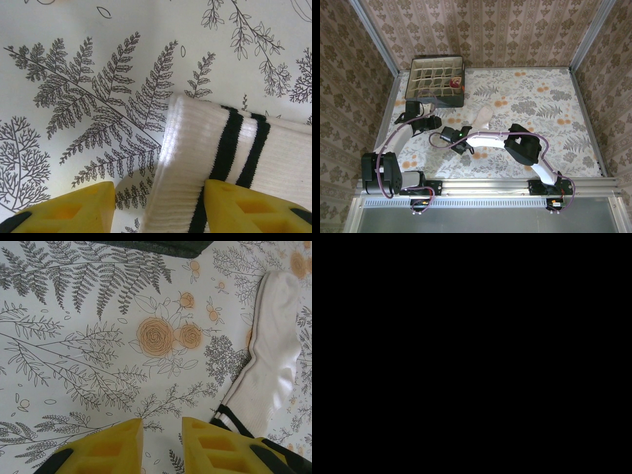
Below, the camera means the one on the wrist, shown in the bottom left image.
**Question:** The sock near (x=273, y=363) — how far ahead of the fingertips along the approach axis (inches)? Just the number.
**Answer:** 6.5

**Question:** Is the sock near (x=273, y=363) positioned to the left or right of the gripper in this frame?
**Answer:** right

